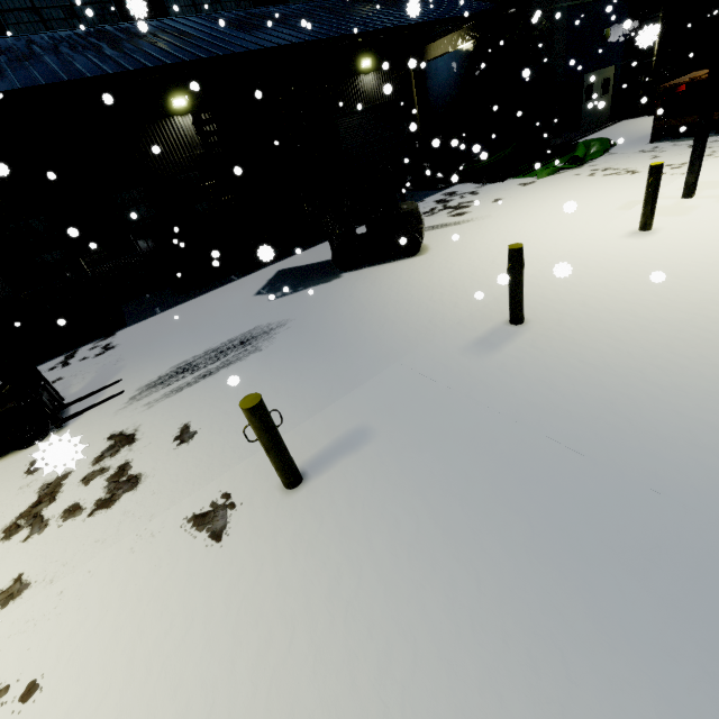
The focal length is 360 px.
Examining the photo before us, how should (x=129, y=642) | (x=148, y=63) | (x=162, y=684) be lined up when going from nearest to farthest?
(x=162, y=684)
(x=129, y=642)
(x=148, y=63)

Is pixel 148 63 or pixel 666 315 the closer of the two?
pixel 666 315

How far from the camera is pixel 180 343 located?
8398mm

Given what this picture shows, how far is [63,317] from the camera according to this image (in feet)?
39.5

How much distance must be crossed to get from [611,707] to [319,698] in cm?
170

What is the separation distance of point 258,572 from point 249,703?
86 centimetres

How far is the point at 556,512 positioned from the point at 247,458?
10.7 feet

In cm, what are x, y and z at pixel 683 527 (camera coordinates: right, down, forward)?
(235, 122, 261)

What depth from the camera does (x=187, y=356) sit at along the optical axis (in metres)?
7.66

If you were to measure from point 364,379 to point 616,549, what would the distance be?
3475 mm

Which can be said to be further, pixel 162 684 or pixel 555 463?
pixel 555 463

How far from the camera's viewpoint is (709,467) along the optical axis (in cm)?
292

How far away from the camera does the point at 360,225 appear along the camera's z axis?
14000 millimetres

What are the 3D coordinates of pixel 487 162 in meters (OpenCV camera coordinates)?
(5.77, -8.92, 16.27)

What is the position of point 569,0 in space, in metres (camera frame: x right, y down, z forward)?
(8.56, -14.66, 14.68)

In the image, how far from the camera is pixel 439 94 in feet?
65.2

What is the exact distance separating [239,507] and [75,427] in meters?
4.54

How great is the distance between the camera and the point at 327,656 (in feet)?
8.15

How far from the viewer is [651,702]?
1955mm

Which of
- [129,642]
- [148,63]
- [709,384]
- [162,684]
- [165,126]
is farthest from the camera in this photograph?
[165,126]

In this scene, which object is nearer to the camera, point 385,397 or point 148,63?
point 385,397

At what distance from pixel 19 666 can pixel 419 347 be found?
17.1ft

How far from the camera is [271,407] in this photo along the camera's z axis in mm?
5367
